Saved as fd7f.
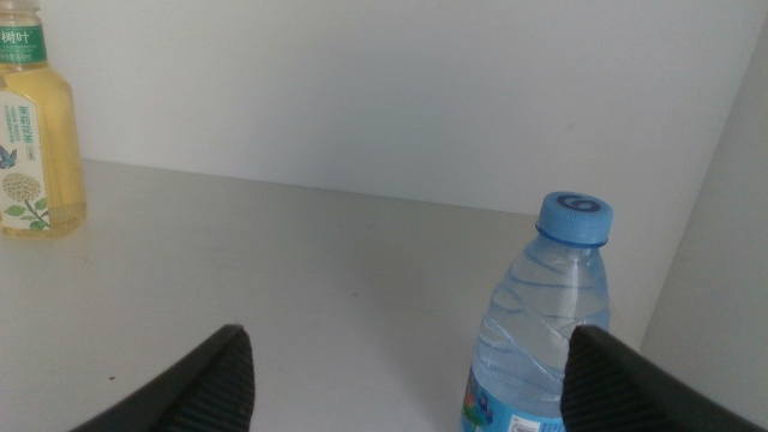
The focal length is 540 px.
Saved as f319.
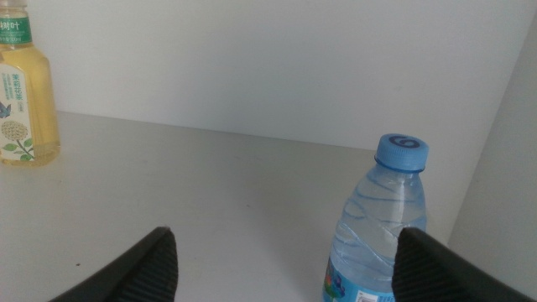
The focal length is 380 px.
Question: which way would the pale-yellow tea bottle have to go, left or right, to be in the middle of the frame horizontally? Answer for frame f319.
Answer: Right.

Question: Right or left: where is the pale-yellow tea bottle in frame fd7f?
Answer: Left.

